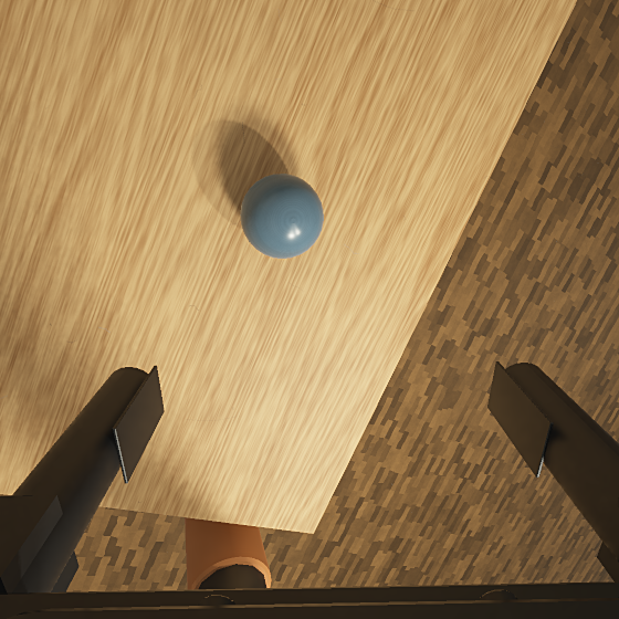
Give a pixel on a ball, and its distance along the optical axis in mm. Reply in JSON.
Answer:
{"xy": [282, 216], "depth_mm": 299}

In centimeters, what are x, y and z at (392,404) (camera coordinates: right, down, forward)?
(32.4, 36.7, 159.7)

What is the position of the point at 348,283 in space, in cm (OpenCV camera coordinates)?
(3.9, -2.5, 40.4)

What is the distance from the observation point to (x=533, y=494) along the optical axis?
203.1 centimetres

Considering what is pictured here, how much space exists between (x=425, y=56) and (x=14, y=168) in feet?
1.125

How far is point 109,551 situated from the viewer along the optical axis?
1405 mm

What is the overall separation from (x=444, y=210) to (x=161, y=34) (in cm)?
28.7

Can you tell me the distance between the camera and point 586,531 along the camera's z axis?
89.38 inches

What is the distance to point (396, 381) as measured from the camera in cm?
157.1

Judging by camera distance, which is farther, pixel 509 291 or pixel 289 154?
pixel 509 291

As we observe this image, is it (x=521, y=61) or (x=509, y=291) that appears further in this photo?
(x=509, y=291)

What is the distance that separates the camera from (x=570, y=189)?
1561mm

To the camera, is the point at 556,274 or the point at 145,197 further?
the point at 556,274

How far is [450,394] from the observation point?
5.488ft

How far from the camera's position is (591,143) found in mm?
1528

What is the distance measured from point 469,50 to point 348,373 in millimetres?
325

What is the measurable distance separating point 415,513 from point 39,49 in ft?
6.497

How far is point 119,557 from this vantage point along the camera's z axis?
1.424 metres
